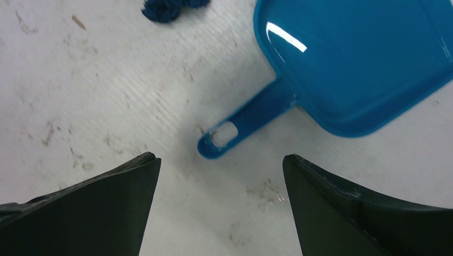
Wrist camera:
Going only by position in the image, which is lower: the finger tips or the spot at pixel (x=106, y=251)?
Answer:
The spot at pixel (x=106, y=251).
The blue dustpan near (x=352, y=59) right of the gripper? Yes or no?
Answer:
Yes.
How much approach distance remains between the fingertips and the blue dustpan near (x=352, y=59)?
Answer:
2 inches.
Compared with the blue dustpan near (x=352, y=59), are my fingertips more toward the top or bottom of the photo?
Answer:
Bottom.
